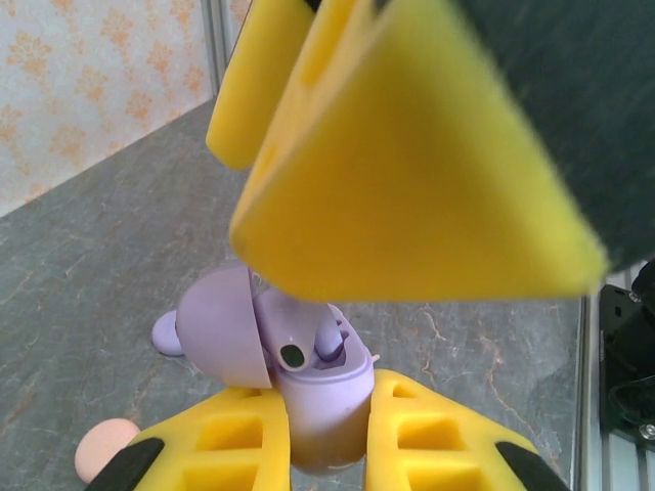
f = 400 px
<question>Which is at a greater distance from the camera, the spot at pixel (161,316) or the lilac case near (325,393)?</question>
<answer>spot at pixel (161,316)</answer>
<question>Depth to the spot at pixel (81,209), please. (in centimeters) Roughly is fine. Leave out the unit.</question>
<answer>55</answer>
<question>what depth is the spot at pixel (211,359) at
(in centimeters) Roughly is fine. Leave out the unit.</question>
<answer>7</answer>
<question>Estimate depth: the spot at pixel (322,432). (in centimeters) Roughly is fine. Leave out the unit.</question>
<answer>7</answer>
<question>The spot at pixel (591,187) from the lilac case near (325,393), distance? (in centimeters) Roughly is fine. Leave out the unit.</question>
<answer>5</answer>
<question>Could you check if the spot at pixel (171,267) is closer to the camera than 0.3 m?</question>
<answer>no</answer>
